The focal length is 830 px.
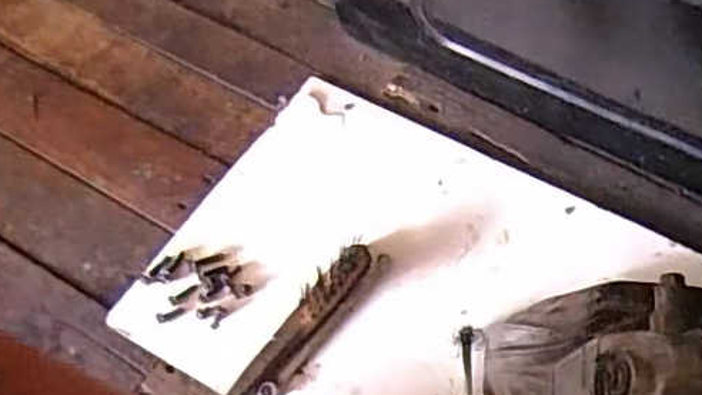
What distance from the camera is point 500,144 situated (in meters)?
0.905

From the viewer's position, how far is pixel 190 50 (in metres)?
1.012

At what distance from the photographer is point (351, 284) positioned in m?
0.807

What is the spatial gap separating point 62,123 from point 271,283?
0.331 meters

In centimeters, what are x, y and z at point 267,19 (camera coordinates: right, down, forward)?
(-10.3, -22.3, 105.5)

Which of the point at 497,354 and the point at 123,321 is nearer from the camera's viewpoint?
the point at 497,354

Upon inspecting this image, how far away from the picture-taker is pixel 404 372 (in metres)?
0.771

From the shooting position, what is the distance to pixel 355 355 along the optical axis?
78.2 cm

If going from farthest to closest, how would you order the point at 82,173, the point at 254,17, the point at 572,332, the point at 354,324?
the point at 254,17, the point at 82,173, the point at 354,324, the point at 572,332

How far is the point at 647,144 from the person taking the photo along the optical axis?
846mm

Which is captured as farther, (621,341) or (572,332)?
(572,332)

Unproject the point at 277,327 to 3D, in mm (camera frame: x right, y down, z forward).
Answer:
(-69, 125, 808)

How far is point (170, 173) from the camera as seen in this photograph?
0.926 metres

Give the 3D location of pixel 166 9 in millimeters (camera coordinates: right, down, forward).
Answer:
(-225, -231, 1050)

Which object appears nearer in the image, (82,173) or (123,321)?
(123,321)

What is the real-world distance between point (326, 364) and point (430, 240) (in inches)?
6.67

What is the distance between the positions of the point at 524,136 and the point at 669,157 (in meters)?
0.160

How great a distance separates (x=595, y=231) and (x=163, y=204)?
45.5 cm

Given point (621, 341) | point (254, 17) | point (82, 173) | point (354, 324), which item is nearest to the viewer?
point (621, 341)

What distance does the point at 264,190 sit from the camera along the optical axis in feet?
2.966

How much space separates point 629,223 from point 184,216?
1.515ft

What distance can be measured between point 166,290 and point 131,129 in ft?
0.731

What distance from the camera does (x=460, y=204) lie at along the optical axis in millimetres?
867
